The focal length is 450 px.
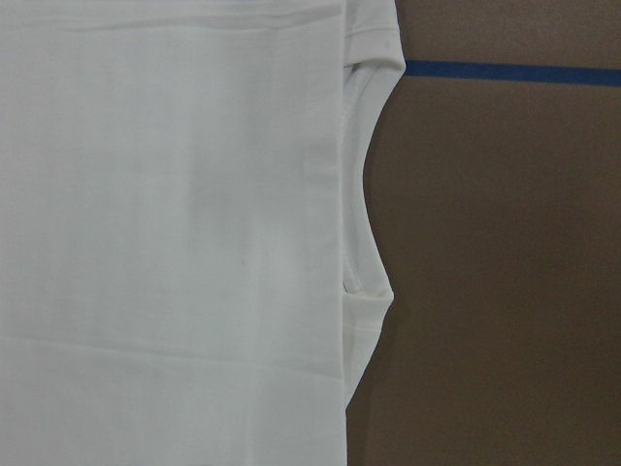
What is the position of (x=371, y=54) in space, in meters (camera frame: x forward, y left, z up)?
(0.287, -0.038, 0.113)

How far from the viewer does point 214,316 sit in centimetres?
30.5

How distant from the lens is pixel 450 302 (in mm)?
280

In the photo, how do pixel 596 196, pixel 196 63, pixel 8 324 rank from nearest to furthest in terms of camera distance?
1. pixel 596 196
2. pixel 196 63
3. pixel 8 324

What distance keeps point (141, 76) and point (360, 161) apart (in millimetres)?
169

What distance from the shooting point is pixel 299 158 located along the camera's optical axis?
0.973ft

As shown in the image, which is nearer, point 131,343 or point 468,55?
point 468,55

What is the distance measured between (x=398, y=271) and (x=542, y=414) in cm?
12.0

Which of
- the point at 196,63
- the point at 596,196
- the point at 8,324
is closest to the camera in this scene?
the point at 596,196

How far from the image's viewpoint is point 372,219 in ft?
0.953

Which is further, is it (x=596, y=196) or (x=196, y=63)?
(x=196, y=63)

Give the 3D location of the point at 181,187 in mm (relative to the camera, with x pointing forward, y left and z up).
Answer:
(312, 90, 30)

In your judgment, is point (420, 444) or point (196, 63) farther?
point (196, 63)

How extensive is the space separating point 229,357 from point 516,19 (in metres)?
0.284

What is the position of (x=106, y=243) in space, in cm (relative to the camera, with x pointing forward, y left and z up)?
(32.1, 14.7, -0.8)

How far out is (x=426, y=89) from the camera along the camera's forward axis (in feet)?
0.938

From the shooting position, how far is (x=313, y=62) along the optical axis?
29.8cm

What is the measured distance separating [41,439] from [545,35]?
0.439m

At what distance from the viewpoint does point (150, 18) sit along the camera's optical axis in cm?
32.0

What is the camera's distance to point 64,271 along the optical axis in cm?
32.7

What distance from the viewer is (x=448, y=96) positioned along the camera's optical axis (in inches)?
11.15

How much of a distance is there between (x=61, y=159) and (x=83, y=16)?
10.6 centimetres

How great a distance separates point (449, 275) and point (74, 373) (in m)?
0.272
